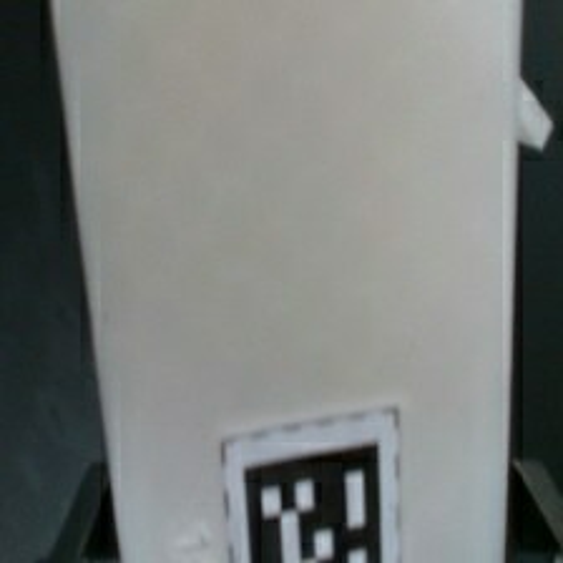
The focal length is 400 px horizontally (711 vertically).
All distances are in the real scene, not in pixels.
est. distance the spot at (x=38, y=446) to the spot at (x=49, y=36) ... 14 cm
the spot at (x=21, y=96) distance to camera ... 21 cm
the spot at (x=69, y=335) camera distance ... 24 cm
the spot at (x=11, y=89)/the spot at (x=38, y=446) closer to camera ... The spot at (x=11, y=89)
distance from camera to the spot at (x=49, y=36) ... 21 cm
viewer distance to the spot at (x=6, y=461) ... 25 cm
